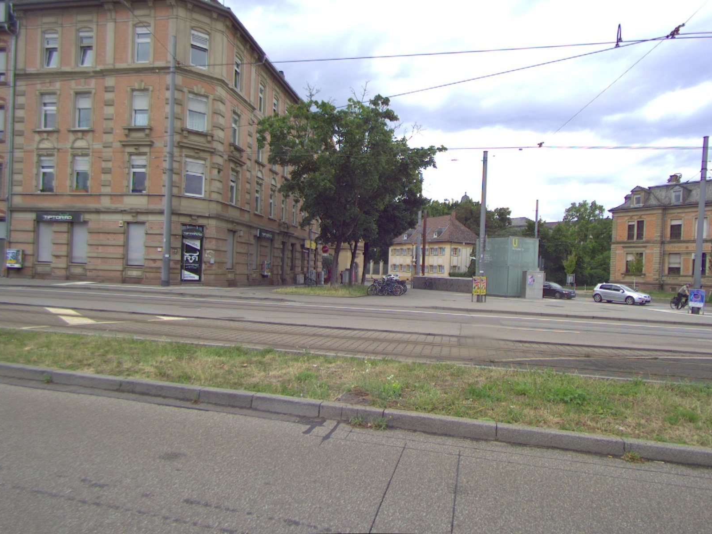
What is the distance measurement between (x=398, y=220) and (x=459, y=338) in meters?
28.3

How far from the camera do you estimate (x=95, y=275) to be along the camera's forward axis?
25.1 meters

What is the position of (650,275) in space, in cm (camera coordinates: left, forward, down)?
(-3774, 5510, 102)

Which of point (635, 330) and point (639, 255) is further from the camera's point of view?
point (639, 255)

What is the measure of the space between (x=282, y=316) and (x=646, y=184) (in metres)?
63.6

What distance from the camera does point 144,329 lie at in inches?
342

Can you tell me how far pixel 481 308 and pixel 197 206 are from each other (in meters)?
16.6

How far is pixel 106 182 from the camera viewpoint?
2512 centimetres

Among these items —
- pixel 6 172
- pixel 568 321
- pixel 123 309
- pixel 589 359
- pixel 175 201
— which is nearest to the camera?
pixel 589 359

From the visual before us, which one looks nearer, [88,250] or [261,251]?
[88,250]

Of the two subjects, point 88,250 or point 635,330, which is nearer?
point 635,330

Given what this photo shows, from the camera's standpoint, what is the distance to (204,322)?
10.0 meters

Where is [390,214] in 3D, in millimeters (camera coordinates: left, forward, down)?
(-2928, 36929, -4242)

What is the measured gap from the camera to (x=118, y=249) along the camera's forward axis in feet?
81.9

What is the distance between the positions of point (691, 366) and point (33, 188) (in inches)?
1236

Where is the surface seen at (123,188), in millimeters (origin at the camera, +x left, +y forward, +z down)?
(12903, 24781, -4160)

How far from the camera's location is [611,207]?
59.2 m

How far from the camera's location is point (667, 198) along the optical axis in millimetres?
54423

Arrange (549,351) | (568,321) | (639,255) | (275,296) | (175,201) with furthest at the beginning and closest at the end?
(639,255), (175,201), (275,296), (568,321), (549,351)

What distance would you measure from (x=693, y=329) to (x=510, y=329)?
20.7 ft

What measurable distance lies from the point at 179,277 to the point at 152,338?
18.9 meters

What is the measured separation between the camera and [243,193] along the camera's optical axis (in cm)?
2967

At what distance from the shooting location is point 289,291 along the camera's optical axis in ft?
73.1
